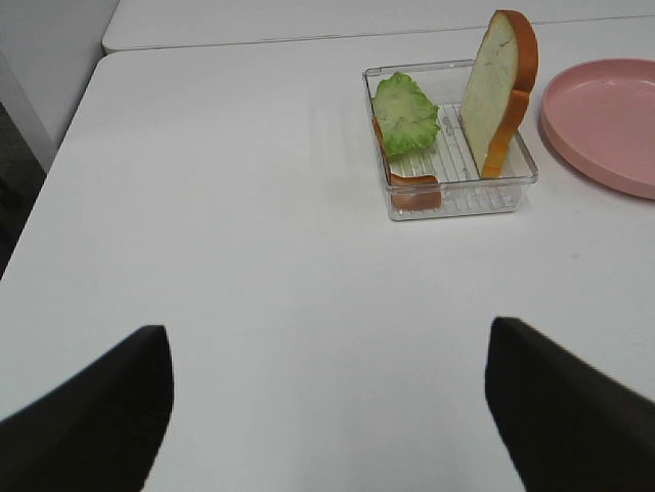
For point (412, 314) and point (318, 148), which is farther from the camera?
Point (318, 148).
For the counter @ (257, 257) and point (163, 404), which is farther from the camera?
The counter @ (257, 257).
For point (443, 384) and point (310, 160), which is farther from the camera?
Point (310, 160).
For point (540, 412) and point (634, 265), which is farther from the camera?
Point (634, 265).
How far apart are the counter @ (257, 257) and point (540, 412) in real space, point to point, in m? No need to be exact.
Approximately 0.37 m.
distance from point (310, 160) to point (412, 314), in m? No need to be exact.
Approximately 0.21 m.
